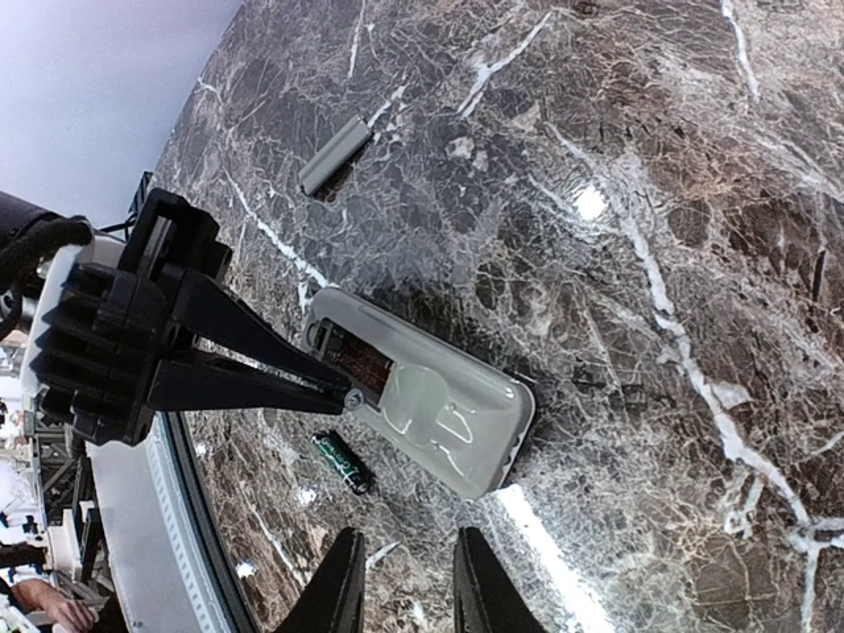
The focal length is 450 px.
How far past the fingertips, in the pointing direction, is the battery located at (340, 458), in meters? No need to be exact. approx. 0.11 m
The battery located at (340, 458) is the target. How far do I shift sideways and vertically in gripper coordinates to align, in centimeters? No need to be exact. left by 4 cm, down by 7 cm
